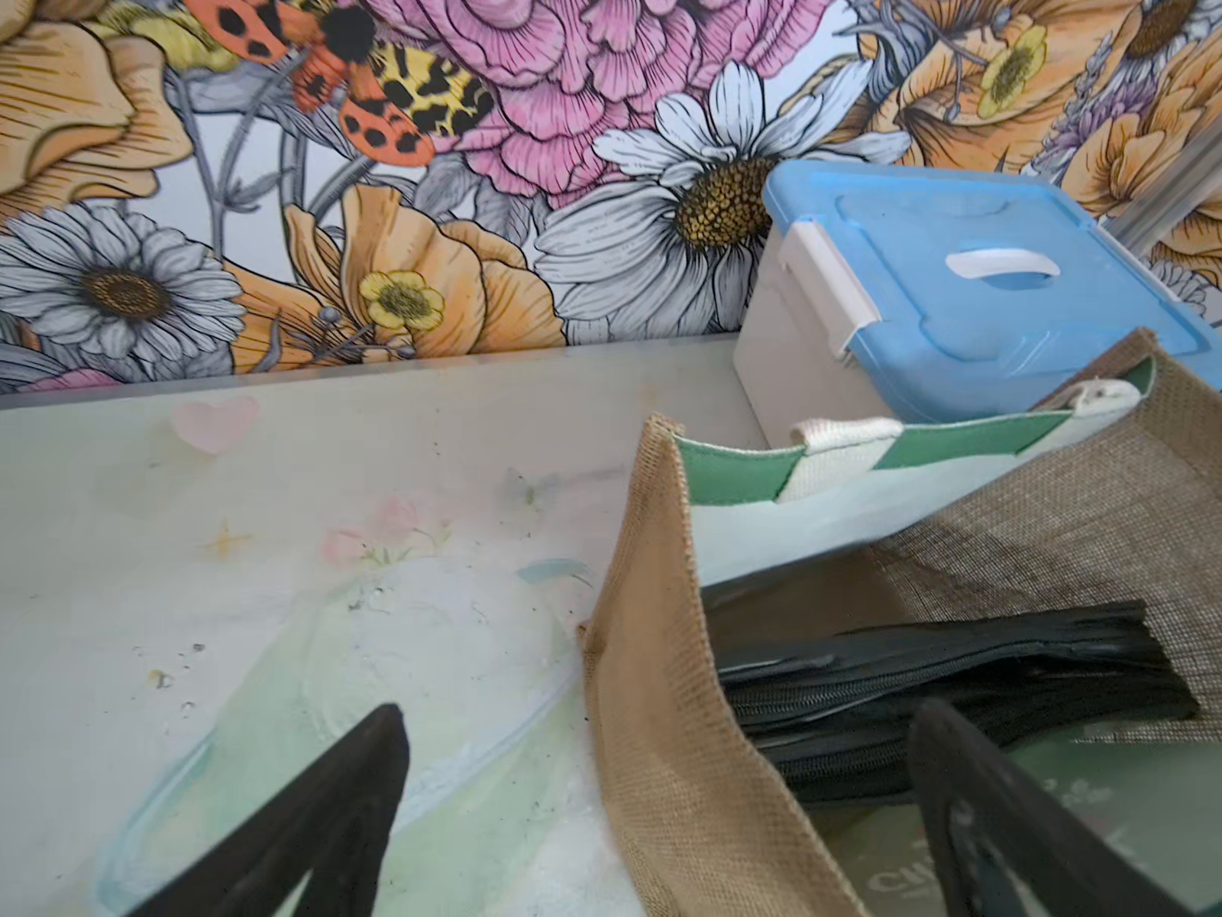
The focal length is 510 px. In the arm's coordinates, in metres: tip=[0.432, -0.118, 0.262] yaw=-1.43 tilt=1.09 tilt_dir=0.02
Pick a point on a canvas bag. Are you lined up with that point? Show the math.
Canvas bag: pixel (1178, 513)
Where the gripper would land if lowered vertically: (569, 797)
Offset right in the picture ≈ 0.268 m
Offset up in the picture ≈ 0.103 m
Picture right, in the arm's axes = (cos(yaw), sin(yaw)) = (cos(-1.43), sin(-1.43)) = (0.140, -0.990)
Picture up, in the arm's axes = (-sin(yaw), cos(yaw)) = (0.990, 0.140)
Move = offset right × picture right + offset up × picture up = 0.268 × (0.140, -0.990) + 0.103 × (0.990, 0.140) = (0.139, -0.251) m
Goal = tip + move = (0.432, -0.118) + (0.139, -0.251) = (0.571, -0.369) m
Length of the move = √(0.139² + (-0.251)²) = 0.287 m
Lined up (within 0.02 m)? 0.287 ≥ 0.02, so no
